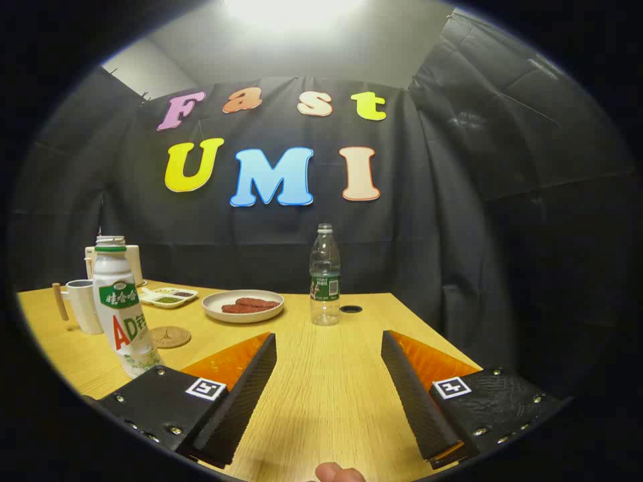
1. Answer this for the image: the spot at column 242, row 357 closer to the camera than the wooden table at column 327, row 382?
Yes
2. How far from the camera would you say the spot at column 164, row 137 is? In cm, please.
84.4 cm
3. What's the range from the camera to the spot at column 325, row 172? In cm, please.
85.2 cm
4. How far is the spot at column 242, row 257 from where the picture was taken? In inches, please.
32.5 in
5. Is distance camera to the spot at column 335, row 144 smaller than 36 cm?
No
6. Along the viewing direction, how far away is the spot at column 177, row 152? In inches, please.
33.1 in
